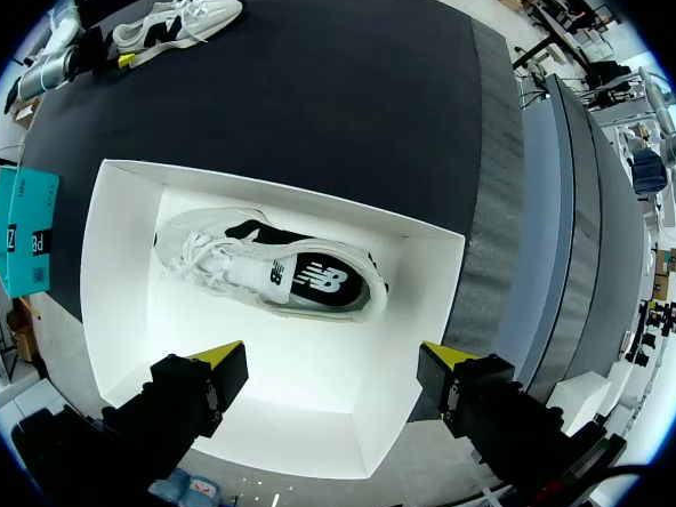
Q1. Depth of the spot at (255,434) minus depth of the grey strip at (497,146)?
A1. approx. -3.9 inches

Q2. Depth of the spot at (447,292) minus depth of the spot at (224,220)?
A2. approx. -2.3 inches

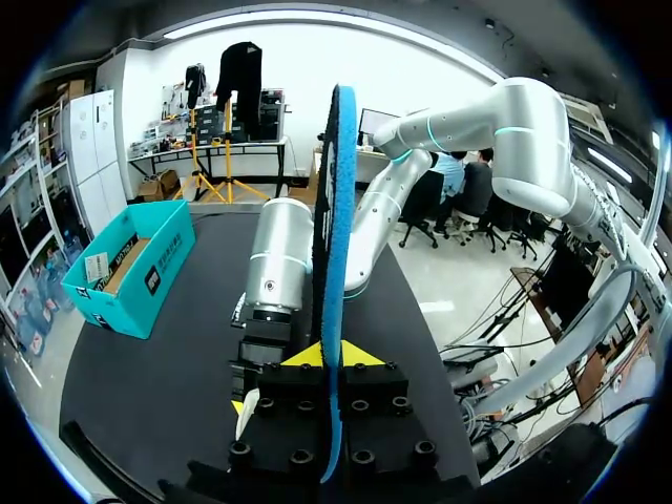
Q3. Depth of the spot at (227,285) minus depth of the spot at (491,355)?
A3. approx. -7.7 inches

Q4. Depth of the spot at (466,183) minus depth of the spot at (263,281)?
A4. approx. 73.7 inches

